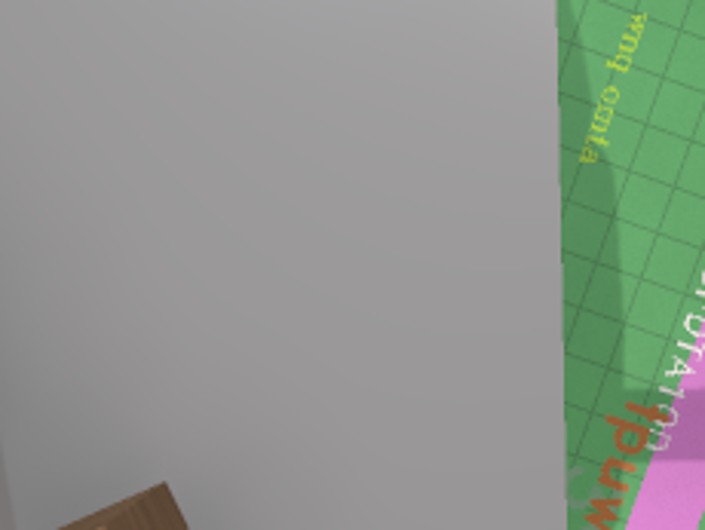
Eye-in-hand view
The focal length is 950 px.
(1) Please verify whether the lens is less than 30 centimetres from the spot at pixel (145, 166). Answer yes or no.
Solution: yes
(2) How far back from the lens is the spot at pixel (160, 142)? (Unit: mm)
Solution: 196 millimetres
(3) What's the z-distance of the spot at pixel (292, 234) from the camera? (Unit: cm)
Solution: 19.3 centimetres
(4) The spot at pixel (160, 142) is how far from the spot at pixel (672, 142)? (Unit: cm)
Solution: 10.1 centimetres
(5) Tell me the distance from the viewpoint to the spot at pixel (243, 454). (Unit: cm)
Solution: 19.4 centimetres
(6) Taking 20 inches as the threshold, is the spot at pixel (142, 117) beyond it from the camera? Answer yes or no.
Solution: no
